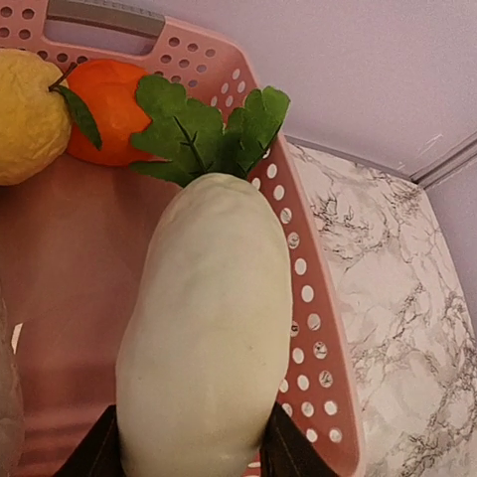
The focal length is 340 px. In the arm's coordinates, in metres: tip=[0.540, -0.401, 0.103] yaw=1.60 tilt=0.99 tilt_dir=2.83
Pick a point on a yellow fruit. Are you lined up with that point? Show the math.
Yellow fruit: at (3, 126)
Spot straight below the gripper: (193, 419)
Gap right in the picture ≈ -0.083 m
Gap up in the picture ≈ 0.112 m
Picture right, in the arm's axes = (cos(yaw), sin(yaw)) = (cos(1.60), sin(1.60)) = (-0.029, 1.000)
Picture up, in the arm's axes = (-sin(yaw), cos(yaw)) = (-1.000, -0.029)
Move = gap right * picture right + gap up * picture up = -0.083 * (-0.029, 1.000) + 0.112 * (-1.000, -0.029) = (-0.110, -0.086) m
Goal = tip + move = (0.540, -0.401) + (-0.110, -0.086) = (0.430, -0.487) m
Distance to move = sqrt((-0.110)^2 + (-0.086)^2) = 0.140 m
Lined up (within 0.02 m)? 0.140 >= 0.02, so no
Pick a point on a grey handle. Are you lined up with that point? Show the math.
Grey handle: at (102, 14)
Spot straight below the gripper: (193, 419)
Gap right in the picture ≈ -0.056 m
Gap up in the picture ≈ 0.224 m
Picture right, in the arm's axes = (cos(yaw), sin(yaw)) = (cos(1.60), sin(1.60)) = (-0.029, 1.000)
Picture up, in the arm's axes = (-sin(yaw), cos(yaw)) = (-1.000, -0.029)
Move = gap right * picture right + gap up * picture up = -0.056 * (-0.029, 1.000) + 0.224 * (-1.000, -0.029) = (-0.222, -0.062) m
Goal = tip + move = (0.540, -0.401) + (-0.222, -0.062) = (0.318, -0.463) m
Distance to move = sqrt((-0.222)^2 + (-0.062)^2) = 0.230 m
Lined up (within 0.02 m)? 0.230 >= 0.02, so no
